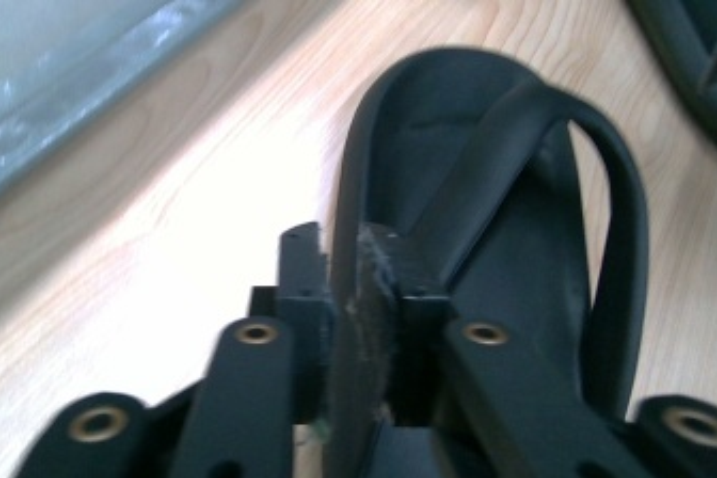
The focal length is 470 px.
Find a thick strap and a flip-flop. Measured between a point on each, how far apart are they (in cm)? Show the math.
Thick strap: pixel (534, 107), depth ≈ 17.5 cm
Flip-flop: pixel (459, 169), depth ≈ 17.0 cm
Difference in the image plane ≈ 3.9 cm
Depth difference = 17.5 - 17.0 = 0.5 cm
Total distance = sqrt(difference in the image plane^2 + depth difference^2) = sqrt(3.9^2 + 0.5^2) = 3.9 cm
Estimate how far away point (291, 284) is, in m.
0.084
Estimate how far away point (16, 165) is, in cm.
19.2
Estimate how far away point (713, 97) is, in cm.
27.2
